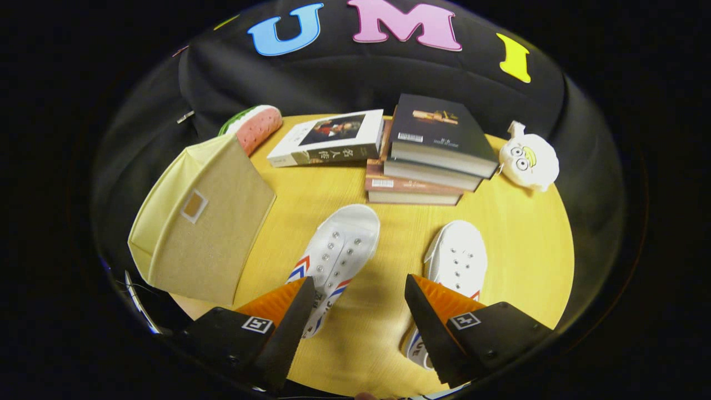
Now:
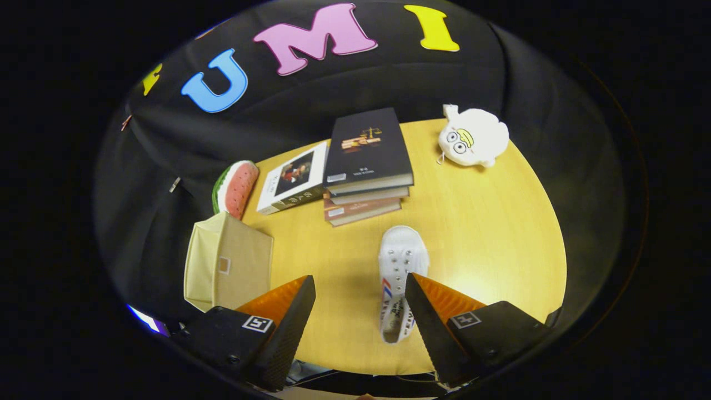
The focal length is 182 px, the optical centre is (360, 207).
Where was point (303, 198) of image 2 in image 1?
[338, 156]
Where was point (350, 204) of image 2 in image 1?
[403, 179]
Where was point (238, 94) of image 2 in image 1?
[302, 44]
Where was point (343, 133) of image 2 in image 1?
[413, 105]
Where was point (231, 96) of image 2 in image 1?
[294, 44]
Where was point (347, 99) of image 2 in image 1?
[412, 83]
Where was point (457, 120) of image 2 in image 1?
[522, 139]
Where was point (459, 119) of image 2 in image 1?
[524, 138]
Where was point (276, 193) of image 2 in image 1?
[303, 143]
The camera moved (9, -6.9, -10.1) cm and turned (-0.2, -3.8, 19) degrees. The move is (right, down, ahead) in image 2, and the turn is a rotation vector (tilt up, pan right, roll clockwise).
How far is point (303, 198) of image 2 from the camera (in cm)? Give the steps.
Same point in image 1: (338, 156)
Lens distortion: too large to triangulate
Depth by eye: about 44.5 cm
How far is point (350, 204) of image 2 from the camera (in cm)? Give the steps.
Same point in image 1: (403, 179)
Lens distortion: small
Without the rotation = (403, 179) rotated by (0.2, 3.8, -19) degrees = (404, 163)
Parallax in x = 404 - 350 = 54 px
Pixels from centre = 404 - 360 = 44 px
Depth = (focal length * move right - pixels from centre * move ahead) / parallax = (182 * 9 - 44 * (-10.1)) / 54 = (1638 - (-444.4)) / 54 = 2082.4 / 54 = 38.6 cm
